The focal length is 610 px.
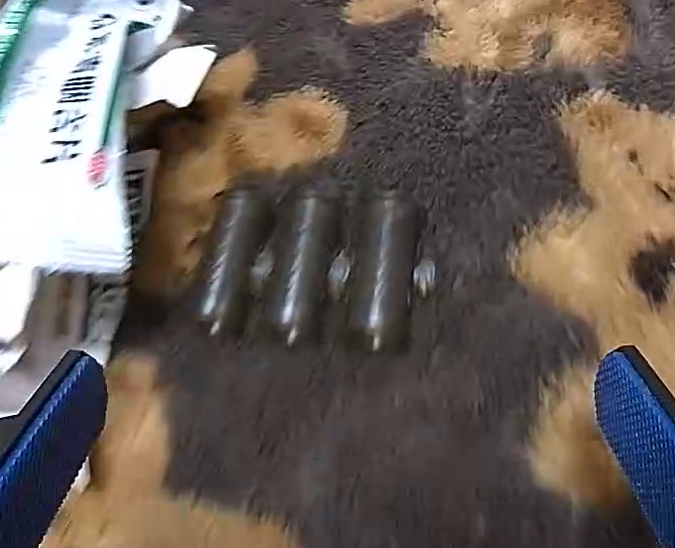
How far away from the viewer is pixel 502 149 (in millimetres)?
176

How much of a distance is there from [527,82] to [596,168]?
4.0 cm

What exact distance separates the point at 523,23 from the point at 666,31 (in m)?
0.05

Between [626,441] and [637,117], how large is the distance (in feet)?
0.36

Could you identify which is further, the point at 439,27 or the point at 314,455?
the point at 439,27

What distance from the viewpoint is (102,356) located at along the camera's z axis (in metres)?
0.18

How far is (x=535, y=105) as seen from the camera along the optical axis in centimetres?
18.0

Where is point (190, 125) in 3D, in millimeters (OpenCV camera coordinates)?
(-54, -53, 213)

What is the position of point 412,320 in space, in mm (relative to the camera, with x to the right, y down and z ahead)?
(19, 12, 158)

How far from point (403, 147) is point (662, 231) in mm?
82

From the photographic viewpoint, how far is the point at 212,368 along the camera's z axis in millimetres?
166

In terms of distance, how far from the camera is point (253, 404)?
0.519 feet

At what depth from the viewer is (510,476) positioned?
134mm

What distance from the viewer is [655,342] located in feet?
0.45

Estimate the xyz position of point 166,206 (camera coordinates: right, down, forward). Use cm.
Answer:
(-5.7, -2.2, 19.8)

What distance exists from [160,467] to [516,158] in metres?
0.13

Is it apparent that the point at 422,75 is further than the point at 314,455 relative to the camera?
Yes

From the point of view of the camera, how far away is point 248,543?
0.463 ft

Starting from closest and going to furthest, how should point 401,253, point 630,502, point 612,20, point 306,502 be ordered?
point 630,502 → point 306,502 → point 401,253 → point 612,20

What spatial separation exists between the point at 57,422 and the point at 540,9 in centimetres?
20.2

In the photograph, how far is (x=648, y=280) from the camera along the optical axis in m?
0.14

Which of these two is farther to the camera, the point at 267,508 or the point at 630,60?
the point at 630,60

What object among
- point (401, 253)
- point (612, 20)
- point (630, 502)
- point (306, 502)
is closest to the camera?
point (630, 502)
